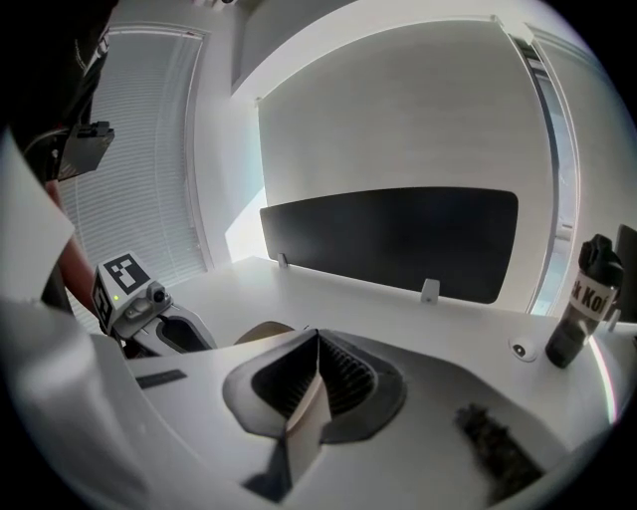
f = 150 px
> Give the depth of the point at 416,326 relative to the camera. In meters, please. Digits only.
0.251
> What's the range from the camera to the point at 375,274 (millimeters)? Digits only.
384
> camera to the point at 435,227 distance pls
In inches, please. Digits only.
10.3
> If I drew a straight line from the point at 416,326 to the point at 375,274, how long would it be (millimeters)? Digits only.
166
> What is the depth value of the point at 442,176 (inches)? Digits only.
14.1
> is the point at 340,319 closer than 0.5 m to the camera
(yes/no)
Yes.
